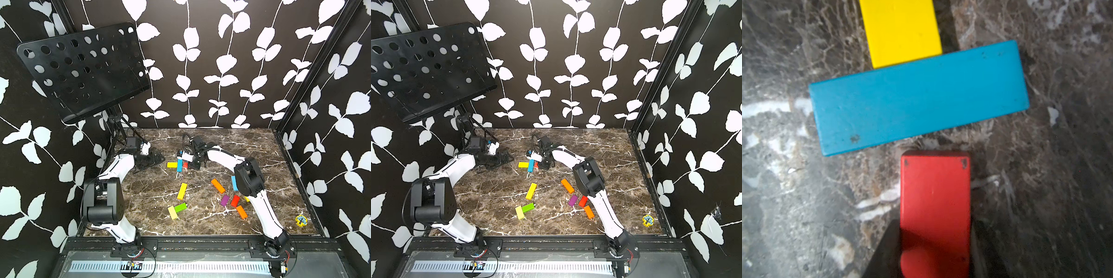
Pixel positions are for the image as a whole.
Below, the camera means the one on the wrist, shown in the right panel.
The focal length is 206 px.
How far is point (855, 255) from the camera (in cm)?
9.8
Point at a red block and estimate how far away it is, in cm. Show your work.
Location: (934, 203)
Opposite edges: (900, 220), (970, 220)
Size in pixels = 970 − 900 = 70 px
True size ≈ 2.9 cm
Distance = focal length × true size ÷ size in pixels = 206 × 2.9 ÷ 70 = 8.5 cm
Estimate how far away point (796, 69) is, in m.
0.098
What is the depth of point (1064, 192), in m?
0.105
